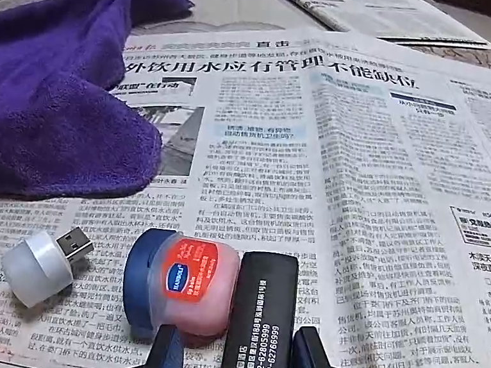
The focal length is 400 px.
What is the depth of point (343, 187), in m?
0.170
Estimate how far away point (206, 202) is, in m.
0.167
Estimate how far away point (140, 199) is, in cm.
16.8
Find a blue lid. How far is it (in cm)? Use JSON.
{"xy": [142, 253], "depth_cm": 12.6}
